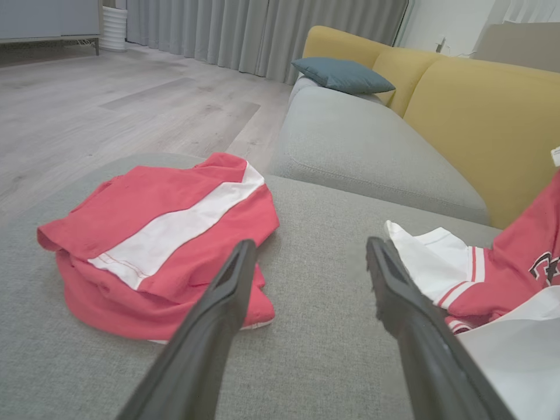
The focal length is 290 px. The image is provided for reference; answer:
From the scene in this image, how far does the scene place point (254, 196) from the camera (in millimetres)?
333

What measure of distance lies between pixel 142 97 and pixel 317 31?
1.641 meters

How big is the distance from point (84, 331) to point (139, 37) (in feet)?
13.682

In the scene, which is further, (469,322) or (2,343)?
(469,322)

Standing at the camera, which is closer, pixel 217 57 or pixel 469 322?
pixel 469 322

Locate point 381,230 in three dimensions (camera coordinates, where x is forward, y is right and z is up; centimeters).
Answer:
(37.0, 13.6, -2.7)

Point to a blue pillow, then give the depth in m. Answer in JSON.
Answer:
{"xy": [341, 75], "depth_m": 1.574}

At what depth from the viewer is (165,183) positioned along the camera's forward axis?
320mm

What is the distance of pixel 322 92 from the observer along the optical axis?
4.428 ft

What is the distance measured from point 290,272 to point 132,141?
1286mm

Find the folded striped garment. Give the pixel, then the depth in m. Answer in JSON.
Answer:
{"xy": [163, 233], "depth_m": 0.250}

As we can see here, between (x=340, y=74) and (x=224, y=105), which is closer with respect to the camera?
(x=340, y=74)

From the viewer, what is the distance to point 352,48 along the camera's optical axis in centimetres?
251.8

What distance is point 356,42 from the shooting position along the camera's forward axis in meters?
2.524

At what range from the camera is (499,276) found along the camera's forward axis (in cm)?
28.4

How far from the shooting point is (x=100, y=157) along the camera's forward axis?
114.4cm

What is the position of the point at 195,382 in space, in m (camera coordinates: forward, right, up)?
(0.059, -0.017, -0.036)

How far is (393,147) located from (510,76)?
1.514 feet

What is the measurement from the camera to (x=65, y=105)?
4.920 ft
